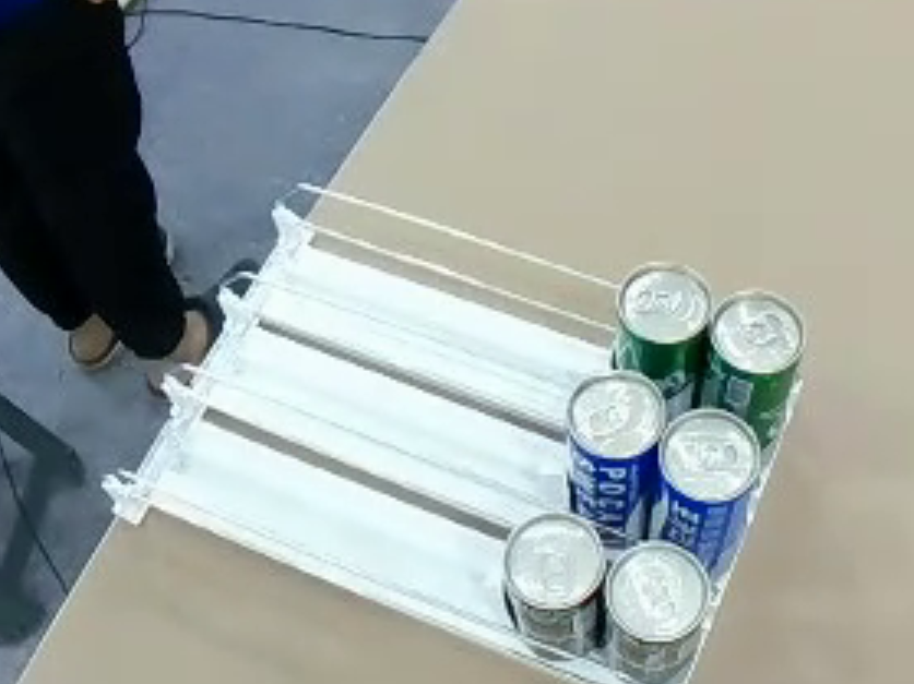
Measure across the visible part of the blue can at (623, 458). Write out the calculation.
Real size ~ 4.3 cm
Endpoints: (571, 458), (656, 458)
Size in the image = 656 - 571 = 85 px
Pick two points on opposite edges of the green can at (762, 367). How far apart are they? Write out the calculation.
Real size ~ 5.0 cm
Endpoints: (708, 357), (799, 374)
Size in the image = sqrt((799 - 708)**2 + (374 - 357)**2) = 93 px
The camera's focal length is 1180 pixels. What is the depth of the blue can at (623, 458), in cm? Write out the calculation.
Depth = focal length * real size / size in the image = 1180 * 4.3 / 85 = 59.7 cm
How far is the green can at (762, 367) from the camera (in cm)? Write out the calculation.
Depth = focal length * real size / size in the image = 1180 * 5.0 / 93 = 63.4 cm
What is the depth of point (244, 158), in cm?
207.3
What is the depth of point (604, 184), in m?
0.84
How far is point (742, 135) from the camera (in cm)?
85.0
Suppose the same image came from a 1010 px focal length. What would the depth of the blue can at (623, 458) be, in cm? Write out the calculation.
Depth = focal length * real size / size in the image = 1010 * 4.3 / 85 = 51.1 cm
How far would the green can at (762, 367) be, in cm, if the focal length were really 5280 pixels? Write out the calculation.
Depth = focal length * real size / size in the image = 5280 * 5.0 / 93 = 283.9 cm
